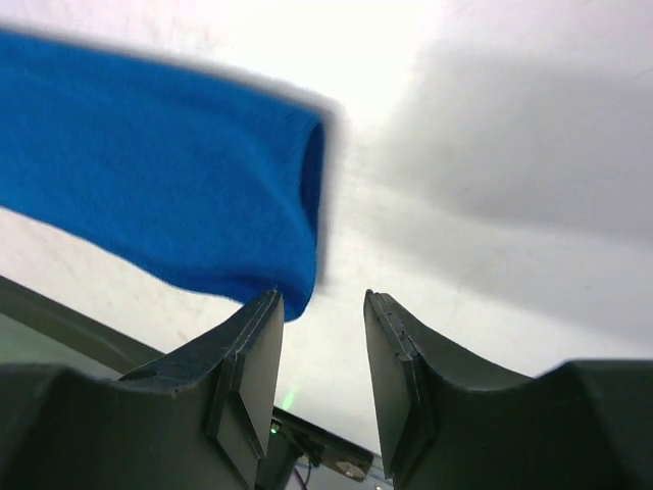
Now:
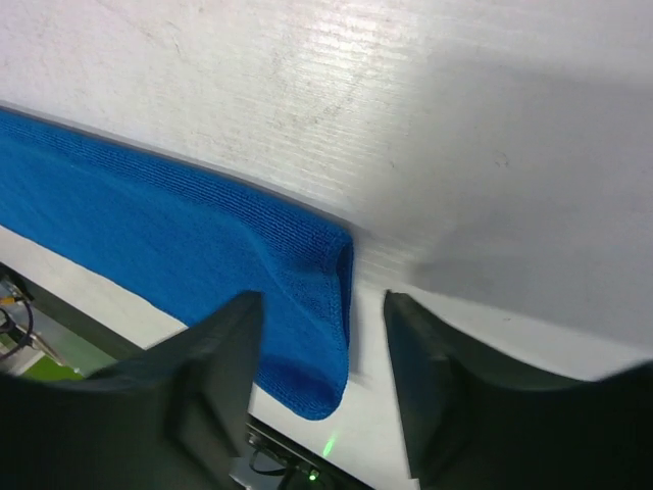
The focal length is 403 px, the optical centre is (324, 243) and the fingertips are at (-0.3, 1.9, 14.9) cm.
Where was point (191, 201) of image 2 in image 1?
[163, 98]
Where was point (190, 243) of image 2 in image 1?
[155, 155]
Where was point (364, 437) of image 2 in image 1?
[328, 368]
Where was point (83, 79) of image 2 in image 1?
out of view
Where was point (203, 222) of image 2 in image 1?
[172, 125]
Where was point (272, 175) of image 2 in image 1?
[249, 63]
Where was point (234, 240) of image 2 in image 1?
[204, 142]
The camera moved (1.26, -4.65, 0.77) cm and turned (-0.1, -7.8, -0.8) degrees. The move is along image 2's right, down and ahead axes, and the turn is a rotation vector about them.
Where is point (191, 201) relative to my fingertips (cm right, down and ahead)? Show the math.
Match in image 1: (163, 98)
Lens distortion: small
Corrected for the turn = (163, 98) rotated by (0.1, 7.8, 0.8) degrees = (226, 102)
Shift in y = 102 - 201 = -99 px
Pixels from centre = 102 - 243 = -141 px
Depth = (focal length × move down - pixels from centre × move ahead) / shift = (403 × (-4.65) - (-141) × 0.77) / (-99) = (-1873.95 - (-108.57)) / (-99) = -1765.38 / (-99) = 17.8 cm
Right of the camera = (x - centre x) × depth / focal length = (191 - 324) × 17.8 / 403 = -5.9 cm
Down from the camera = (y - centre y) × depth / focal length = (201 - 243) × 17.8 / 403 = -1.9 cm
Offset = (right, down, depth) - fingertips = (-5.9, -1.9, 17.8) - (-0.3, 1.9, 14.9) = (-5.6, -3.8, 2.9) cm
Between the fingers? no
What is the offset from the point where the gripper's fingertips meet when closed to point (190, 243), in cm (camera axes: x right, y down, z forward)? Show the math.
Match in image 1: (155, 155)
Lens distortion: small
Corrected for the turn = (155, 155) rotated by (0.1, 7.8, 0.8) degrees = (218, 156)
Shift in y = 156 - 243 = -87 px
Pixels from centre = 156 - 243 = -87 px
Depth = (focal length × move down - pixels from centre × move ahead) / shift = (403 × (-4.65) - (-87) × 0.77) / (-87) = (-1873.95 - (-66.99)) / (-87) = -1806.96 / (-87) = 20.8 cm
Right of the camera = (x - centre x) × depth / focal length = (190 - 324) × 20.8 / 403 = -6.9 cm
Down from the camera = (y - centre y) × depth / focal length = (243 - 243) × 20.8 / 403 = 0.0 cm
Offset = (right, down, depth) - fingertips = (-6.9, 0.0, 20.8) - (-0.3, 1.9, 14.9) = (-6.6, -1.9, 5.9) cm
Between the fingers? no
